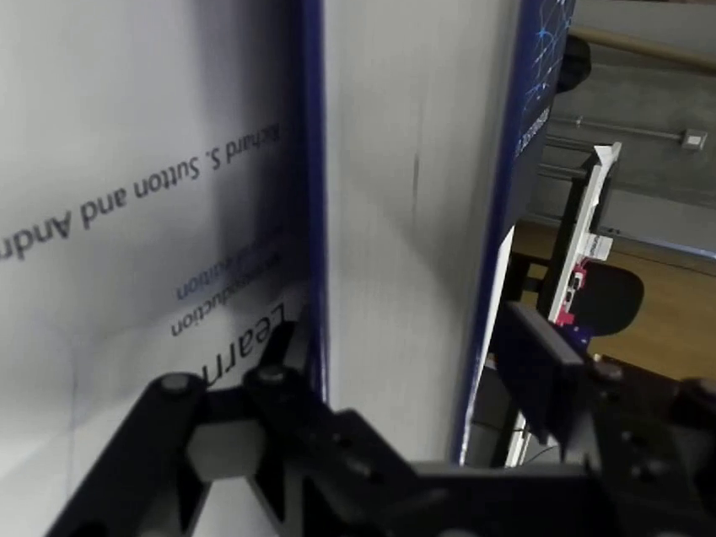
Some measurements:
> How far is the point at (x=438, y=315) from where the picture was taken? Round it. Tell me briefly.
15 centimeters from the camera.
> i need the depth for the point at (x=252, y=130)
Round it. Tell me briefly.
14 centimeters, roughly.
> What depth would a depth sensor at the camera report for the point at (x=620, y=455)? Round it. Answer in a sentence.
That's 10 centimeters.
